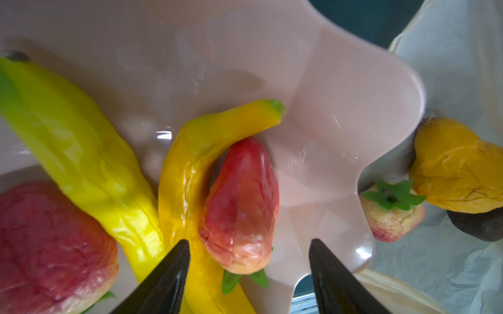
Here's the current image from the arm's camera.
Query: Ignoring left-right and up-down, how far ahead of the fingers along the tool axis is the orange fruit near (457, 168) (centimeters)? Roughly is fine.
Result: 6 cm
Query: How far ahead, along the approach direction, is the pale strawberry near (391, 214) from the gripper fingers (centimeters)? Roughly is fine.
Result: 5 cm
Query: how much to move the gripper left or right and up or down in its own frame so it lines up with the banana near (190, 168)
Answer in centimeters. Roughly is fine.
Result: left by 3 cm and up by 4 cm
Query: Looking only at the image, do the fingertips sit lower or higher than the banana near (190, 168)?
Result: lower
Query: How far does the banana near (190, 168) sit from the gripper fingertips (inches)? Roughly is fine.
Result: 2 in
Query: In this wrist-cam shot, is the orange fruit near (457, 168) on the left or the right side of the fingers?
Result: right
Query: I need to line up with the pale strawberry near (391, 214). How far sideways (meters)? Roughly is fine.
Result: right by 0.12 m
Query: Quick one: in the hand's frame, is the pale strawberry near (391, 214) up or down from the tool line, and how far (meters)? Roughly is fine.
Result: down by 0.02 m
